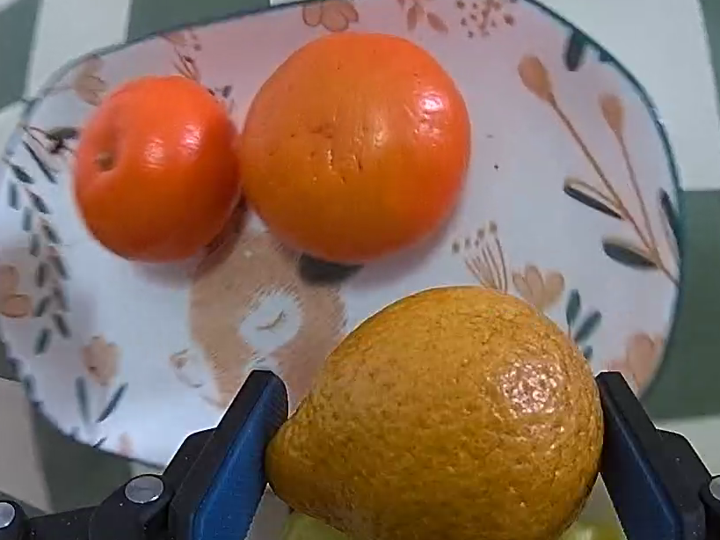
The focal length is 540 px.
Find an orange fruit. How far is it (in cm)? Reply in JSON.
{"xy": [357, 135], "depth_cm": 12.5}
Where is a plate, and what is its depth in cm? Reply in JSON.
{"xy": [127, 354], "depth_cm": 19.1}
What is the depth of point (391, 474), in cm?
8.1
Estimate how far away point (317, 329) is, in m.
0.17
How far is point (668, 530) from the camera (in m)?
0.06
